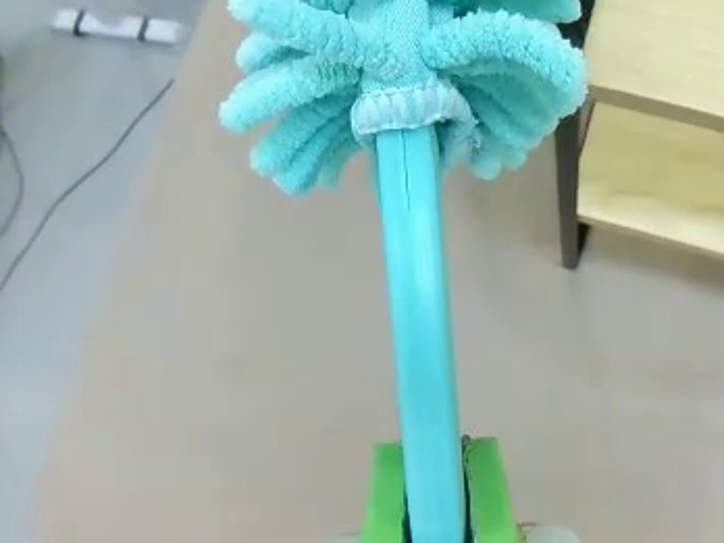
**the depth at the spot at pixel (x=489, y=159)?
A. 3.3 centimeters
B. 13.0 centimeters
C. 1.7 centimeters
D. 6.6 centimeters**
B. 13.0 centimeters

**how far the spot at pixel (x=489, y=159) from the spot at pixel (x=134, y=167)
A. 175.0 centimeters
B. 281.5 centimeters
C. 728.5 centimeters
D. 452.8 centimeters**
A. 175.0 centimeters

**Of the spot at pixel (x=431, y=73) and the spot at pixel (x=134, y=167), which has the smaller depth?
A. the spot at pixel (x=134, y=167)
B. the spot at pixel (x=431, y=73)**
B. the spot at pixel (x=431, y=73)

